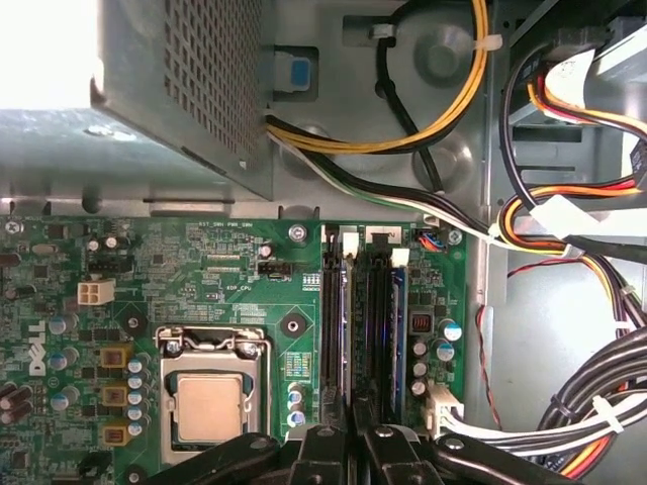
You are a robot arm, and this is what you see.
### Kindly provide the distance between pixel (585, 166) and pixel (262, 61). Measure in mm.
I'd say 156 mm.

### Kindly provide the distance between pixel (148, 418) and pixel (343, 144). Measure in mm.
I'd say 153 mm.

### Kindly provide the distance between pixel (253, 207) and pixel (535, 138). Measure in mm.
I'd say 138 mm.

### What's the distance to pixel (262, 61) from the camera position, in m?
0.156 m or so.

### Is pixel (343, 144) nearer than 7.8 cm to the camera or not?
no

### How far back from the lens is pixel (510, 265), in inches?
Maybe 7.8 in.

